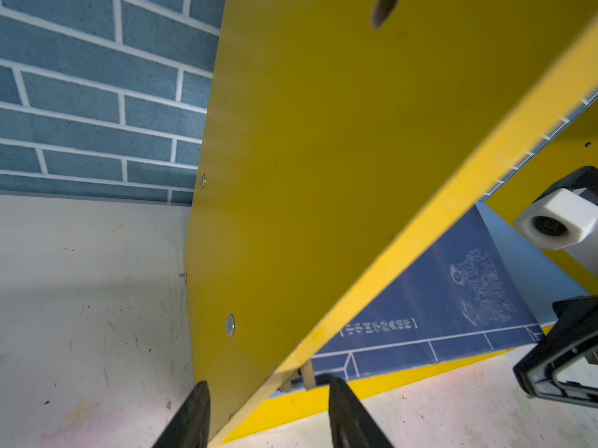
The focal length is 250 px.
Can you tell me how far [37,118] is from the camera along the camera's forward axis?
262 mm

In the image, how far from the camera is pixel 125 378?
20.0 centimetres

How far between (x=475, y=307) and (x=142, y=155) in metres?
0.395

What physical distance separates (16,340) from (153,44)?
11.83 inches

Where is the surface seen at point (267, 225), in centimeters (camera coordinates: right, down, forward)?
(-1.3, 0.1, 9.9)

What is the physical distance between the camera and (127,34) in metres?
0.255

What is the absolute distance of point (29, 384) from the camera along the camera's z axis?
6.62 inches

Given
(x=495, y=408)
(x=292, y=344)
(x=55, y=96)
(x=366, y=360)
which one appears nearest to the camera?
(x=292, y=344)

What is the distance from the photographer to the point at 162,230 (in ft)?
1.078

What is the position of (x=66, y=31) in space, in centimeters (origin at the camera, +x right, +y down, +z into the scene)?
(-22.7, -17.6, 23.4)

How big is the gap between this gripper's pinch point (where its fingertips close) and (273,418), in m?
0.176

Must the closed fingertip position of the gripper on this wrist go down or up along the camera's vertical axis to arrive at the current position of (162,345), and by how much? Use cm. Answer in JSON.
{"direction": "down", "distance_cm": 5.7}

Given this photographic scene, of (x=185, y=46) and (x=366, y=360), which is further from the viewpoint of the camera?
(x=185, y=46)

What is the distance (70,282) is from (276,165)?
0.280m

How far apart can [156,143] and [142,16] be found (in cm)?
12.9

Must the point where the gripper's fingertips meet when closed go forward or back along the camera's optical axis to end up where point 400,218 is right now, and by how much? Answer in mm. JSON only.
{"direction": "back", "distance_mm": 39}

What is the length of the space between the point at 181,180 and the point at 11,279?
8.98 inches

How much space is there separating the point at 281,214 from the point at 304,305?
0.100ft

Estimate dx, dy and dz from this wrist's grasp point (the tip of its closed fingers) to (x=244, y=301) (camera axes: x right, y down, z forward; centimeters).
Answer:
(-1.4, -2.3, 2.8)

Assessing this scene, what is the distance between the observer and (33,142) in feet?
0.895

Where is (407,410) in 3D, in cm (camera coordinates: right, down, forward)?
(12.8, 20.9, 30.3)

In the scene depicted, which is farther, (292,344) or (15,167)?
(15,167)

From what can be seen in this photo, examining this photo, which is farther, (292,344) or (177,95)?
(177,95)

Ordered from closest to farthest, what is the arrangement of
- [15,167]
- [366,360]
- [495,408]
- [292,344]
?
[292,344]
[366,360]
[15,167]
[495,408]

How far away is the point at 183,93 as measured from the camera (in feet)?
1.021

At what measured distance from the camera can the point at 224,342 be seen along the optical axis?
0.464 ft

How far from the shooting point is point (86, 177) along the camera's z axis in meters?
0.322
